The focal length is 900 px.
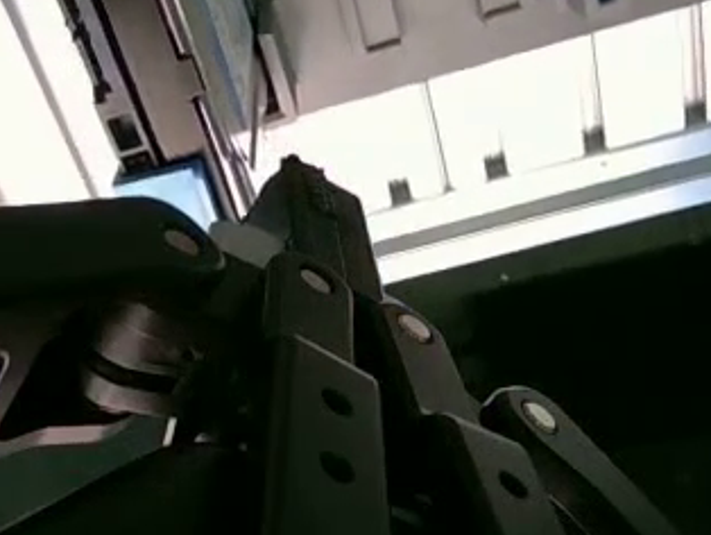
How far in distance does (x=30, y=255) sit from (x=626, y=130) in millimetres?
313

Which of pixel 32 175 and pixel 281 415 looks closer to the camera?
pixel 281 415

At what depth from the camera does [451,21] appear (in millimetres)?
331

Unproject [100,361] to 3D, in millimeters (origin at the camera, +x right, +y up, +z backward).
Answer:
(-32, -12, -109)

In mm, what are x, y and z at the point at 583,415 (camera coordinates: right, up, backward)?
(284, -187, -1170)

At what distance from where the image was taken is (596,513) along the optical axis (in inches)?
4.52

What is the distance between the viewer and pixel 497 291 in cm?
139.3

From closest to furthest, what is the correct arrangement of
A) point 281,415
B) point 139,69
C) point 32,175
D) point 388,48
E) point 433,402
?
point 281,415
point 433,402
point 139,69
point 388,48
point 32,175

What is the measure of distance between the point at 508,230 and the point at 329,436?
1.011ft

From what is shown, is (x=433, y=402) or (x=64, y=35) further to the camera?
(x=64, y=35)

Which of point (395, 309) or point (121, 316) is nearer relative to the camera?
point (121, 316)

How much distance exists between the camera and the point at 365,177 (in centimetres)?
37.3

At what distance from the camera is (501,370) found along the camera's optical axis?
51.01 inches

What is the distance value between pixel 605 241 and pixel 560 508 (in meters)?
1.296

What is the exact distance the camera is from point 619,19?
1.116 ft

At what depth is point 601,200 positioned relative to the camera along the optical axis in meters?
0.388

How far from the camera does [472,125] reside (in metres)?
0.365

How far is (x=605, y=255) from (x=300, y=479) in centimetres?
134.2

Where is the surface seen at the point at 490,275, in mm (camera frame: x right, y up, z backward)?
(199, -12, -1382)

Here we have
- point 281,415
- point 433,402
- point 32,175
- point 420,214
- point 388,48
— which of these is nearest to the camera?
point 281,415

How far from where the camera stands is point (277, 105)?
306mm

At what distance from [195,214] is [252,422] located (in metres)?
0.106

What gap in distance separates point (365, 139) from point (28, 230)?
10.60 inches
